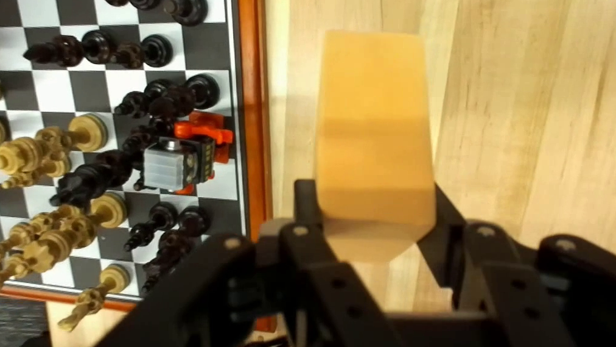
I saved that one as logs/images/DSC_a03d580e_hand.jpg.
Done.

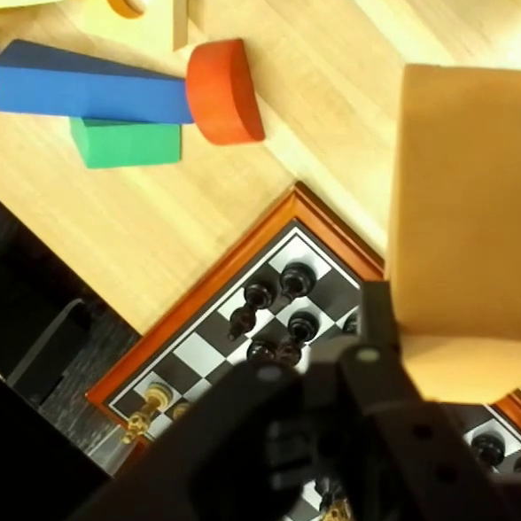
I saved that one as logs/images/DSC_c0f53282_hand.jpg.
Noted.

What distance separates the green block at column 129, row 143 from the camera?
20in from the camera.
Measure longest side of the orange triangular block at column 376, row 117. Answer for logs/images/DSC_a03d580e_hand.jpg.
3in end to end.
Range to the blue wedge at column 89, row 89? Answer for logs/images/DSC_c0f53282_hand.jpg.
It's 19in away.
